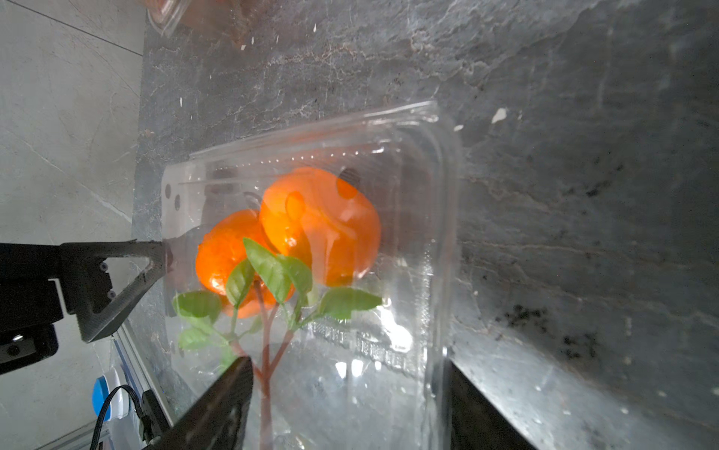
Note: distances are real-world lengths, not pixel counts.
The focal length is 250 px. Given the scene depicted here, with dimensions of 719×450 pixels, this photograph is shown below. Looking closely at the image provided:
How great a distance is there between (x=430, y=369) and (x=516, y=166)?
0.100 m

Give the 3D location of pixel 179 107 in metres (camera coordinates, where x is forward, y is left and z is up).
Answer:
(0.293, 0.194, 0.128)

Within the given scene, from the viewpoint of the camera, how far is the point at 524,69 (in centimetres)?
10.4

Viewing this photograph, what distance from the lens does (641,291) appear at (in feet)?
0.288

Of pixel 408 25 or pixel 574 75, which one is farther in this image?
pixel 408 25

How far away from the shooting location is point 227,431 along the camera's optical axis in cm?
6.7

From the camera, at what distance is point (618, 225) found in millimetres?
90

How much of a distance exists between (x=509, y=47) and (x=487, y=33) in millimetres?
12

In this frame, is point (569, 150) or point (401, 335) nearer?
point (569, 150)

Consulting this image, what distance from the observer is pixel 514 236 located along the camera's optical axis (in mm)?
109

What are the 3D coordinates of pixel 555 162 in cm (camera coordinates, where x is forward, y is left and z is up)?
(10.0, -8.3, 2.3)

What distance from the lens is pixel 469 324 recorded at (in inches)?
4.74

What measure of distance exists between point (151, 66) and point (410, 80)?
0.385m

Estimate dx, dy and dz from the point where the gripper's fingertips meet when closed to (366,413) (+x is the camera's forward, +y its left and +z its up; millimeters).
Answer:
(57, -11, -55)

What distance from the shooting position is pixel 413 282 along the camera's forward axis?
0.134m

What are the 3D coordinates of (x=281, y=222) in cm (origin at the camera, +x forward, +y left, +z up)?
(10.9, 2.8, 0.1)

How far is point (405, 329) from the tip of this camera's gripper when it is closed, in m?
0.052

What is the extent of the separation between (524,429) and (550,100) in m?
0.129

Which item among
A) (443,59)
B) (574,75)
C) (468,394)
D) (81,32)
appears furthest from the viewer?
(81,32)

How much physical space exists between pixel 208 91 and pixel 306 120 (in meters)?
0.146

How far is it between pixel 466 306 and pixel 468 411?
0.057m

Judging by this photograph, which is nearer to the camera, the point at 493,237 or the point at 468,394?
the point at 468,394

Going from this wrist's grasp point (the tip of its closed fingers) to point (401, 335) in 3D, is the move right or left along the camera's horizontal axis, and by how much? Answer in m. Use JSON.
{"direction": "right", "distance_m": 0.030}

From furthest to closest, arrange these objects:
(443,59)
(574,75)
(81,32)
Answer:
(81,32) → (443,59) → (574,75)

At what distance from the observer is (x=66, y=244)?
17.2 cm

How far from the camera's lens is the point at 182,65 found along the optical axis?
28.6 centimetres

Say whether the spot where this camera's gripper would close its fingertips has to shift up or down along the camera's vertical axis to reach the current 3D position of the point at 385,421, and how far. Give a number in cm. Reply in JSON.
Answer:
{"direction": "down", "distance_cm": 5.4}
